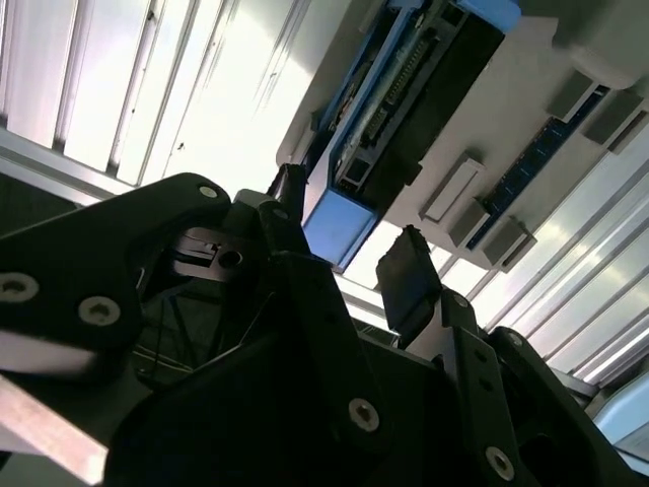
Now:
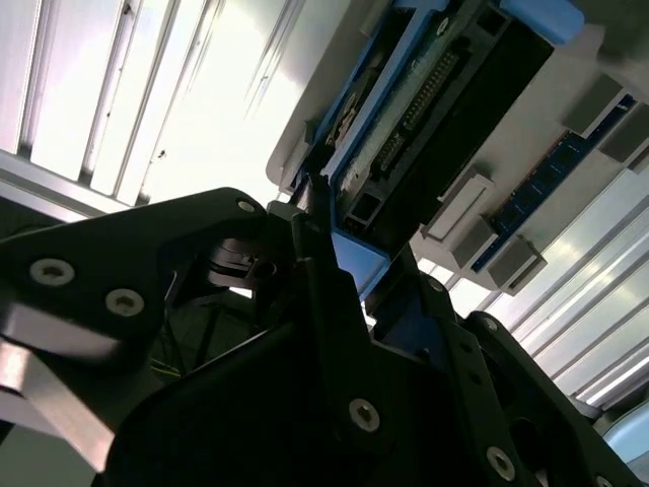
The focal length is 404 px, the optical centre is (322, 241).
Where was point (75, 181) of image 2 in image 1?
[103, 172]
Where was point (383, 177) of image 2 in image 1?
[371, 144]
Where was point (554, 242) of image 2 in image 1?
[545, 223]
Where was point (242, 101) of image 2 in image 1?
[254, 97]
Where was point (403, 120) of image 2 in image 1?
[386, 97]
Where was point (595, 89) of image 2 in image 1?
[575, 78]
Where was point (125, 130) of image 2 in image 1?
[148, 125]
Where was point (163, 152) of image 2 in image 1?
[182, 145]
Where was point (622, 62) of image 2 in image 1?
[569, 47]
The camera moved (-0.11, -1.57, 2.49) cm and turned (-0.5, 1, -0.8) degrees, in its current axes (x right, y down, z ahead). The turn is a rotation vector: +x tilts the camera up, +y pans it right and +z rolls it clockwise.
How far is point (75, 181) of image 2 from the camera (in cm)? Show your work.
Same point in image 1: (103, 172)
Lens distortion: small
Corrected for the turn = (103, 172) rotated by (0.5, -1, 0.8) degrees = (94, 165)
Shift in x = 94 − 75 = 19 px
Pixels from centre = 94 − 322 = -228 px
Depth = (focal length × move right − pixels from centre × move ahead) / shift = (404 × (-0.11) − (-228) × 2.49) / 19 = (-44.44 − (-567.72)) / 19 = 523.28 / 19 = 27.5 cm
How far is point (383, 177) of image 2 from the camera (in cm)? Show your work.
Same point in image 1: (371, 144)
Lens distortion: small
Corrected for the turn = (371, 144) rotated by (0.5, -1, 0.8) degrees = (365, 141)
Shift in y = 141 − 177 = -36 px
Pixels from centre = 141 − 241 = -100 px
Depth = (focal length × move down − pixels from centre × move ahead) / shift = (404 × (-1.57) − (-100) × 2.49) / (-36) = (-634.28 − (-249)) / (-36) = -385.28 / (-36) = 10.7 cm
